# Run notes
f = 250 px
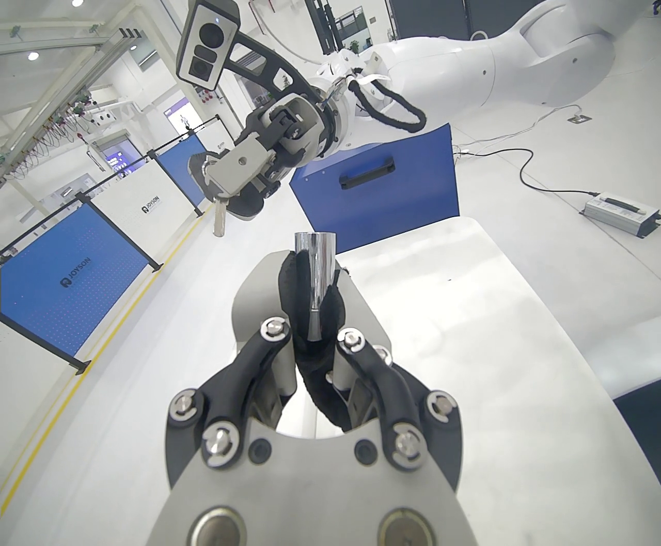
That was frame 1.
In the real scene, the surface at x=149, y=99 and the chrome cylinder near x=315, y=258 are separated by 22 feet, point to point.
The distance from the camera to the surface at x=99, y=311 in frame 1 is 8 feet.
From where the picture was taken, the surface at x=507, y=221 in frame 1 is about 4 feet away.
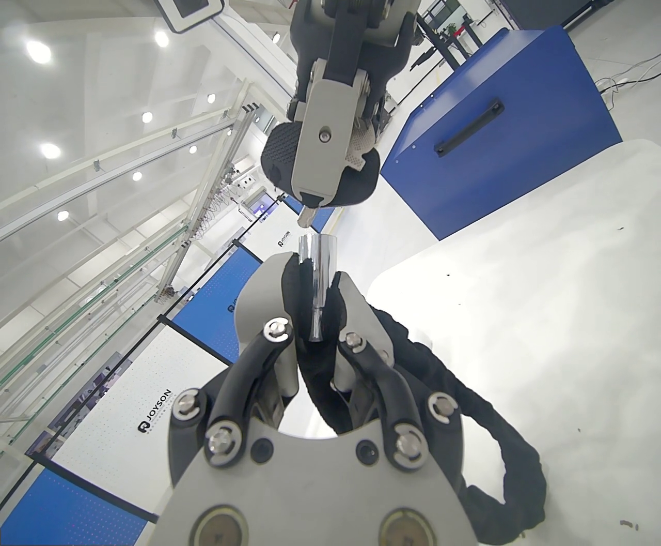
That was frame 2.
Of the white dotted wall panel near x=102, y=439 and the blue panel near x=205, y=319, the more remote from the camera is the blue panel.
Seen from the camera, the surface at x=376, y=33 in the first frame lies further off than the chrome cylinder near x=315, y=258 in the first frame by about 14 feet.
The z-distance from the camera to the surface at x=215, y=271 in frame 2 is 11 feet.
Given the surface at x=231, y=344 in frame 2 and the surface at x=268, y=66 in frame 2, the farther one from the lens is the surface at x=268, y=66 in frame 2.
